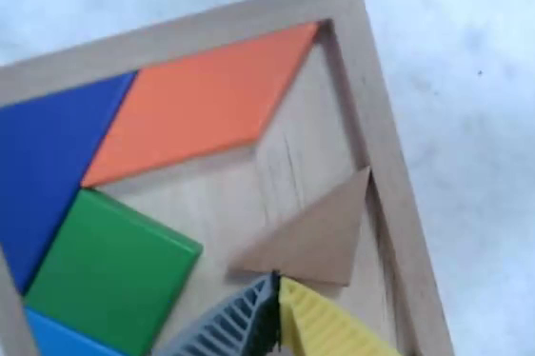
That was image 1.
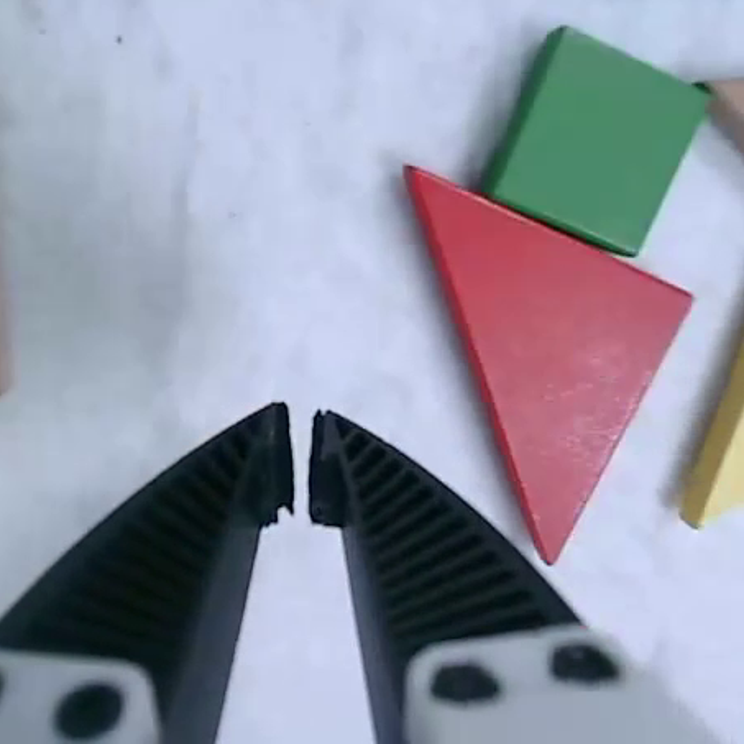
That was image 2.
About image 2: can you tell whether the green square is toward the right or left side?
right
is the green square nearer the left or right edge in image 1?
left
